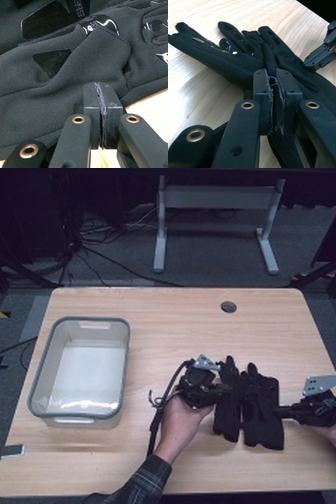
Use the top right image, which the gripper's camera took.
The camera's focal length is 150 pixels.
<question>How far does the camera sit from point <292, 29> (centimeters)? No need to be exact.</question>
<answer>29</answer>
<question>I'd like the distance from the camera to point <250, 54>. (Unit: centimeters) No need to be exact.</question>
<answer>21</answer>
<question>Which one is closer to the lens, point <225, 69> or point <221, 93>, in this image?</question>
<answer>point <225, 69></answer>
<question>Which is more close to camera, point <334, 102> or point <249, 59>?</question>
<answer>point <249, 59></answer>
